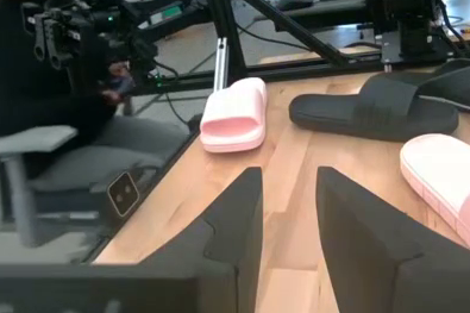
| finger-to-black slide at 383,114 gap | 16.6 in |
